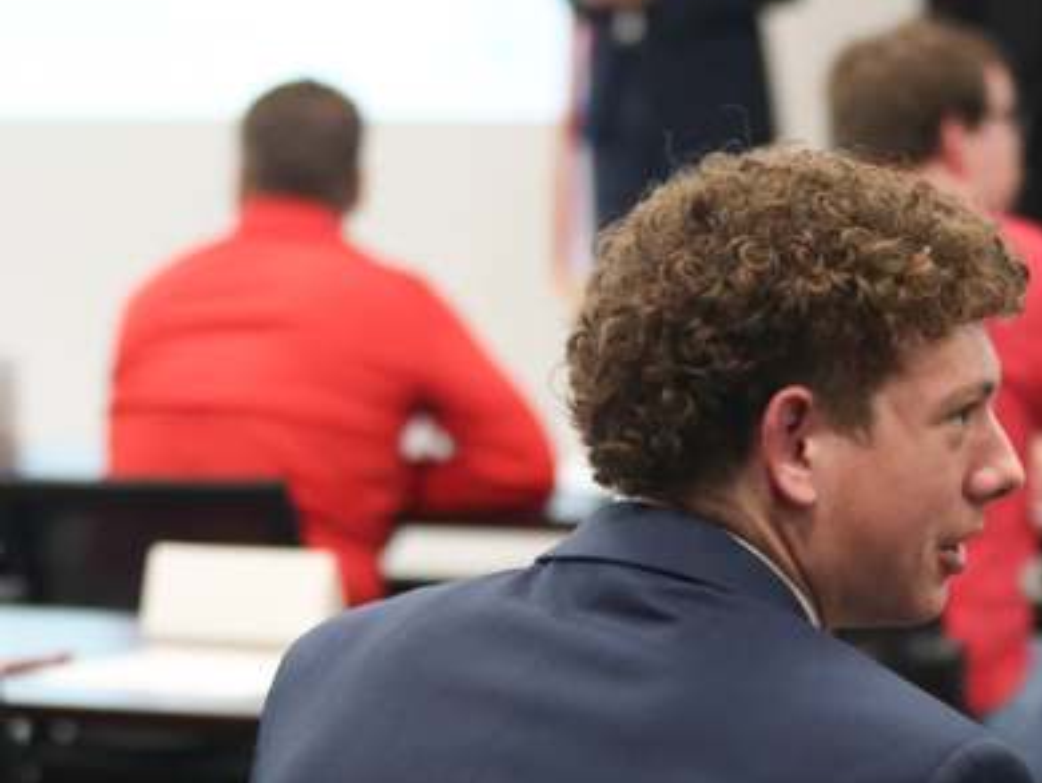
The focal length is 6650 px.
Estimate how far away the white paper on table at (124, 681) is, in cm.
650.8
